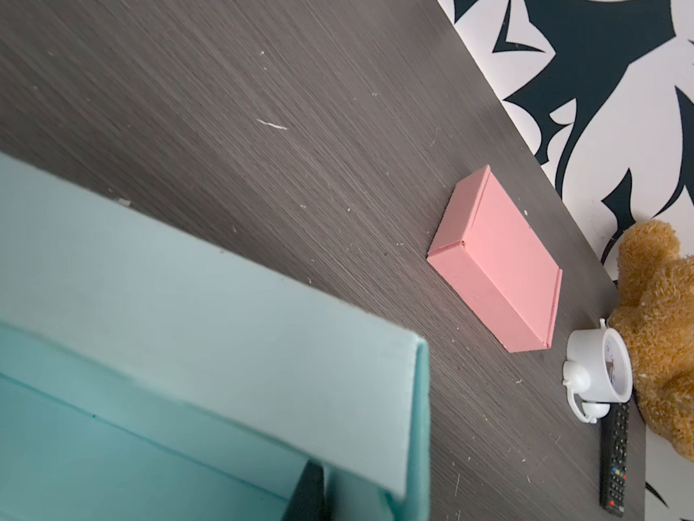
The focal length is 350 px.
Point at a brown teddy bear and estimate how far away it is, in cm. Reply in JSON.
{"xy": [671, 288], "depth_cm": 42.8}
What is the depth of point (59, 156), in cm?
18.2
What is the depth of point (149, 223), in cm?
7.7
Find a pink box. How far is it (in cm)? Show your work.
Pixel: (490, 255)
Edges: (449, 201), (550, 344)
Size in the image = sqrt((550 - 449)**2 + (344 - 201)**2) = 175 px
Actual size ~ 16.1 cm
Distance from the camera = focal length * actual size / size in the image = 350 * 16.1 / 175 = 32.2 cm
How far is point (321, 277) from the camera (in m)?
0.255
